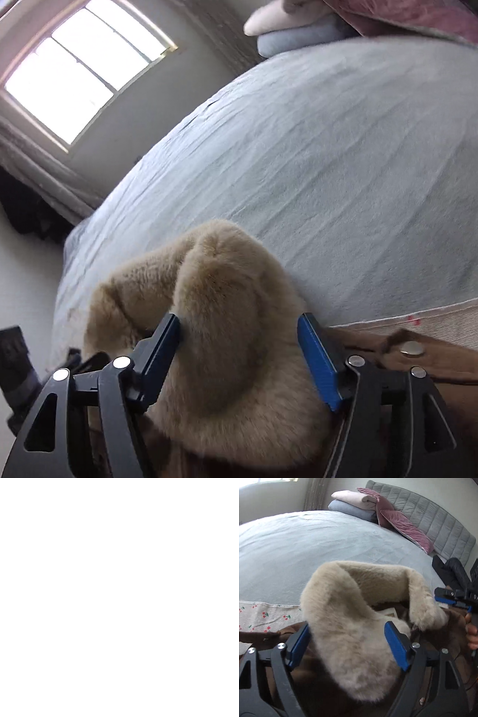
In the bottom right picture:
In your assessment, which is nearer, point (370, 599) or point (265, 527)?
point (370, 599)

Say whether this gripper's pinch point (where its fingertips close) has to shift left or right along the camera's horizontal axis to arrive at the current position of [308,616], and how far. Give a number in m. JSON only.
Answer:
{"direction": "left", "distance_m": 0.033}

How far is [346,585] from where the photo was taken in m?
0.122

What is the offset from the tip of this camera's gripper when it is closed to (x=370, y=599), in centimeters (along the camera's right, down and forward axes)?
(3.0, -2.9, 4.0)

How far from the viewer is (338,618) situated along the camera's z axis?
10.3cm

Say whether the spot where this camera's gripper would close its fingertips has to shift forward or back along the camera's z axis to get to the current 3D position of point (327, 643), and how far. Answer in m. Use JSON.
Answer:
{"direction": "back", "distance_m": 0.043}

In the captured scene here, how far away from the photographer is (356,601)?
12.5 cm

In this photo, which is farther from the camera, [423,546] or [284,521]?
[423,546]

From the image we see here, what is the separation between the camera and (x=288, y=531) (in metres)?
0.365

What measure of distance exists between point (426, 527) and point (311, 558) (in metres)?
1.406

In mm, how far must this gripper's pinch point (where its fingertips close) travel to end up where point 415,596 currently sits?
110

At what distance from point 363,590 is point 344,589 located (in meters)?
0.044

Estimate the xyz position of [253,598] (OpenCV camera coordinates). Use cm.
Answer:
(-18.9, 0.3, 13.9)

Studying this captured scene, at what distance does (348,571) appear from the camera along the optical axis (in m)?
0.139

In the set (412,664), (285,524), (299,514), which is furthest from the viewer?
(299,514)

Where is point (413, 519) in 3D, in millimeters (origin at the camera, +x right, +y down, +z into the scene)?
(700, -936, 1019)

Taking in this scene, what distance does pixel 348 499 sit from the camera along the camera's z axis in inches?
32.73

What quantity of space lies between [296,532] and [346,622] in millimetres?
469

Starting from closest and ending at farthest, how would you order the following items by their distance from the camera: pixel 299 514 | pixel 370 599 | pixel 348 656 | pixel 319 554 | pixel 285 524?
pixel 348 656
pixel 370 599
pixel 319 554
pixel 285 524
pixel 299 514

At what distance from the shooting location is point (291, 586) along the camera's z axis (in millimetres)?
190

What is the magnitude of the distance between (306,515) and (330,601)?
832 mm

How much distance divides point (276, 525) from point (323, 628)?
2.062ft

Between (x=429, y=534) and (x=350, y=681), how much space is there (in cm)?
151.6

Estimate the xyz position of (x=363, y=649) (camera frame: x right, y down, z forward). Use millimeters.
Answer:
(5, 46, 93)

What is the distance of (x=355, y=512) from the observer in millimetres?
934

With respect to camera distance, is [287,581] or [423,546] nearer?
[287,581]

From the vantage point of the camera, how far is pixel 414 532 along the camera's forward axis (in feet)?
2.815
